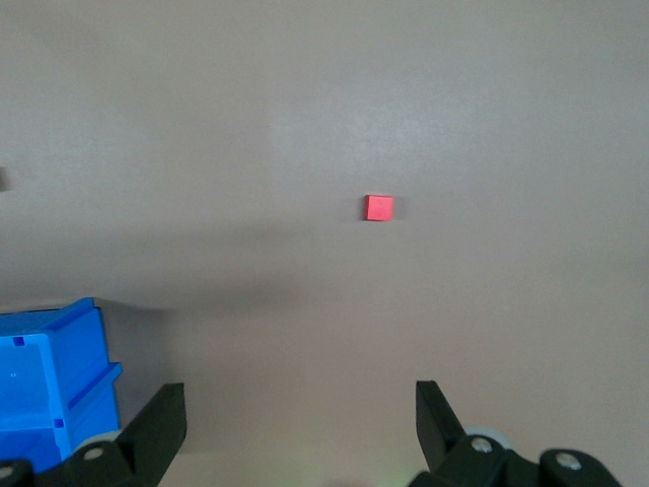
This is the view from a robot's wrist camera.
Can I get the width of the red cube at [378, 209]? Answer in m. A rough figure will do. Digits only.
0.04
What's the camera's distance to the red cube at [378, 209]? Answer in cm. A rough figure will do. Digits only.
58
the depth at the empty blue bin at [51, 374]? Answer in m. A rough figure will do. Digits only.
0.49
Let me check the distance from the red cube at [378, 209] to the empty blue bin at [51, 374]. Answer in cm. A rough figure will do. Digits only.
48
